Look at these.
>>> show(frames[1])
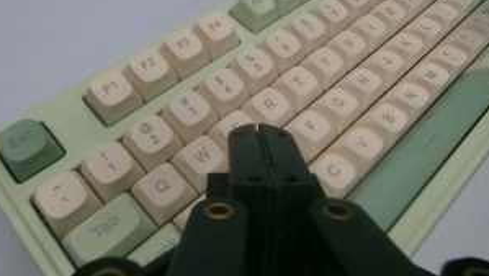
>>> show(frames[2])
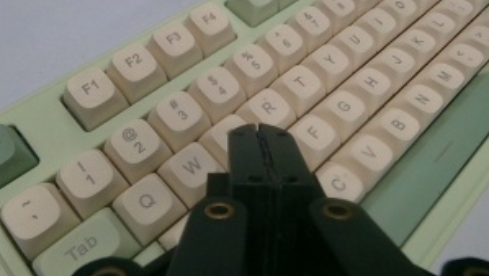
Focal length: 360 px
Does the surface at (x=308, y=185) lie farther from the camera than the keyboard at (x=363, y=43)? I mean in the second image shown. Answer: no
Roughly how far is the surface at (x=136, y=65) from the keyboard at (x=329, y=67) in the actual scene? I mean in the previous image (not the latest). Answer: 87 millimetres
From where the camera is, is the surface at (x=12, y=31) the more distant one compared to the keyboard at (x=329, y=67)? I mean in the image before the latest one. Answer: yes
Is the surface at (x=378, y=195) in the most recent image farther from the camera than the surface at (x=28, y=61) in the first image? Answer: no
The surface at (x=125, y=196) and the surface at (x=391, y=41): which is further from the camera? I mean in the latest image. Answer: the surface at (x=391, y=41)
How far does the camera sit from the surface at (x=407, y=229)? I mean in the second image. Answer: 122 millimetres
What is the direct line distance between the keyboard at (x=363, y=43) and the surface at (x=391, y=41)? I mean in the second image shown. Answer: 21 millimetres
